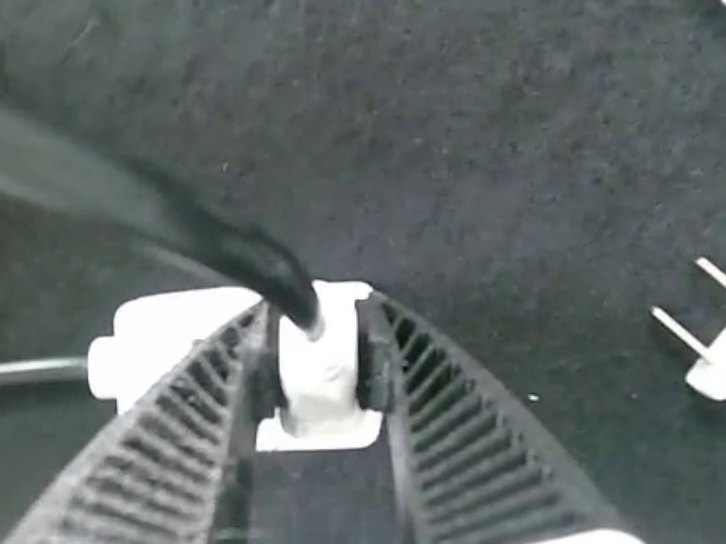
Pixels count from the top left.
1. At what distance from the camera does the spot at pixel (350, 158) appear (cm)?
16.2 centimetres
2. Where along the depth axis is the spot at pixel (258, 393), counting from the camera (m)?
0.116 metres
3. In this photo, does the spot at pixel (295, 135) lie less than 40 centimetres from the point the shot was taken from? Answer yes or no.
yes
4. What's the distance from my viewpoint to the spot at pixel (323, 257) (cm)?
16.5 centimetres
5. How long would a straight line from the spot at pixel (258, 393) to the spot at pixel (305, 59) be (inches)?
3.1 inches
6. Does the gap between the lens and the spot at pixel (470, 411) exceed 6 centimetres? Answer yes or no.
yes
